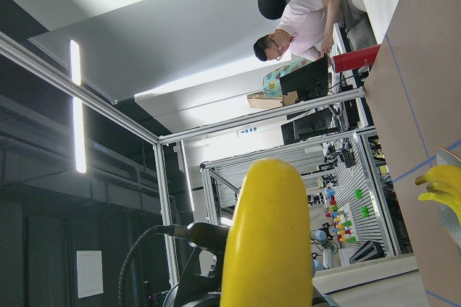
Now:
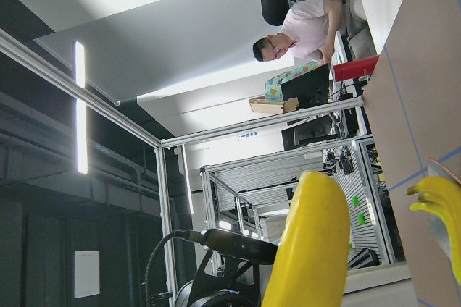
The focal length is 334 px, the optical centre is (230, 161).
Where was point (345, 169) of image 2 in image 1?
[346, 161]
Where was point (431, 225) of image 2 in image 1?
[440, 215]
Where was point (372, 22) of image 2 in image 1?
[371, 12]
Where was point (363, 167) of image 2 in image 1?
[365, 159]
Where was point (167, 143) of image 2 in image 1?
[165, 140]
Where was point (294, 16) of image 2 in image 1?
[292, 11]
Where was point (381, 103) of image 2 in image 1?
[384, 93]
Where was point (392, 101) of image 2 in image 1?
[395, 90]
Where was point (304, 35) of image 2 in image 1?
[302, 29]
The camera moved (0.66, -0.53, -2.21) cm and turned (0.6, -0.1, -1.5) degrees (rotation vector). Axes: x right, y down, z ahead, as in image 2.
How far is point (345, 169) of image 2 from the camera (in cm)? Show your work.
Match in image 1: (346, 161)
Lens distortion: small
Corrected for the turn = (346, 161) rotated by (-0.6, 0.1, 1.5) degrees = (347, 168)
Shift in x = 347 - 345 = 2 px, too small to triangulate
Estimated depth: about 212.0 cm
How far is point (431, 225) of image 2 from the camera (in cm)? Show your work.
Match in image 1: (440, 215)
Lens distortion: small
Corrected for the turn = (440, 215) rotated by (-0.6, 0.1, 1.5) degrees = (440, 224)
Shift in x = 440 - 431 = 9 px, too small to triangulate
Estimated depth: about 78.4 cm
